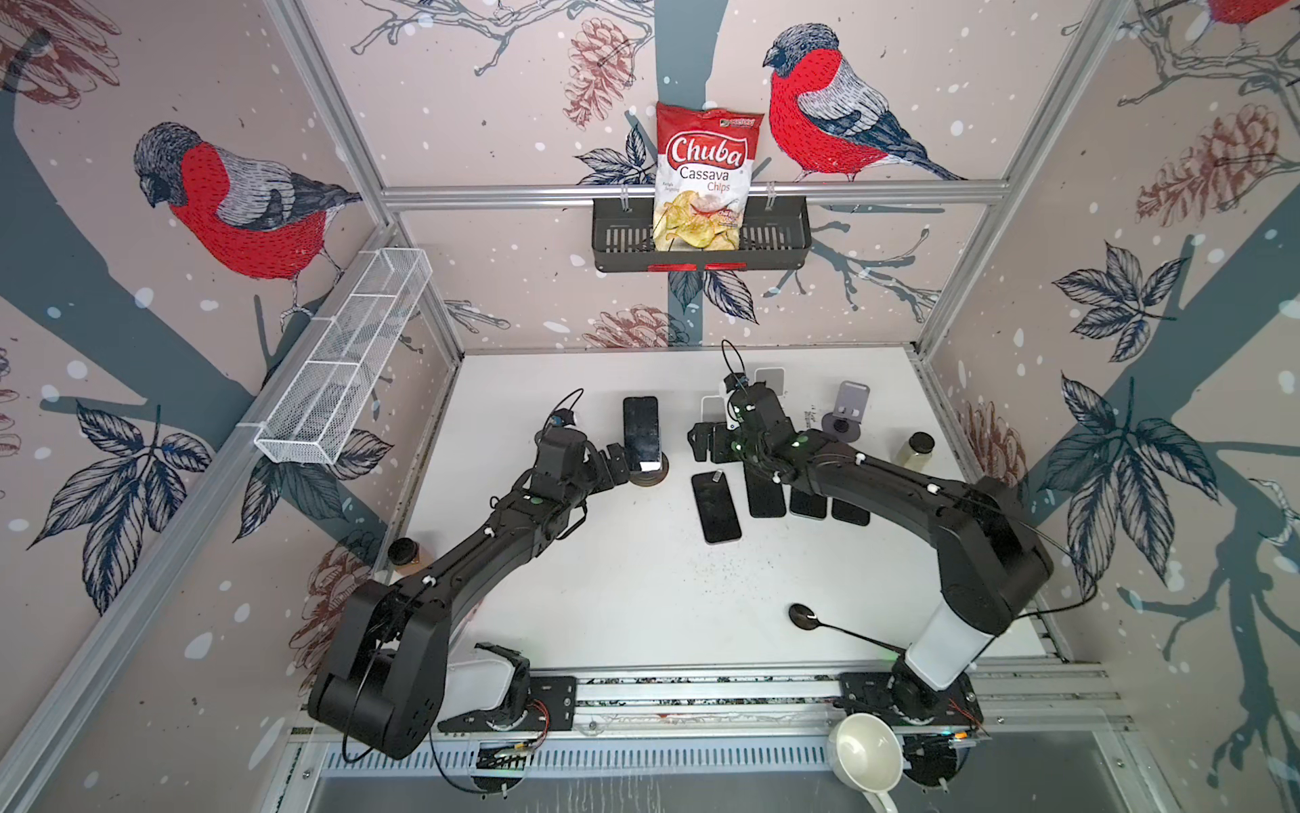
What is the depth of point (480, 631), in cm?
82.5
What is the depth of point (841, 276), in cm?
113.5
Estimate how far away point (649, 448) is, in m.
0.951
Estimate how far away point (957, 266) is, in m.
1.087
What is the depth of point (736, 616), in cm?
83.1
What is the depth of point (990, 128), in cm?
88.0
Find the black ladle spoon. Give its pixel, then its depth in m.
(802, 616), 0.810 m
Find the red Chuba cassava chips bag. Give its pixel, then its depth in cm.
(703, 157), 84.5 cm
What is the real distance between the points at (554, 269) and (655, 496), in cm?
55.1
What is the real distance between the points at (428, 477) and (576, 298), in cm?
51.2
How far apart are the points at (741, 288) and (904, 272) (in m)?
0.365
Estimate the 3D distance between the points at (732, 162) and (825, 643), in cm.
82.7
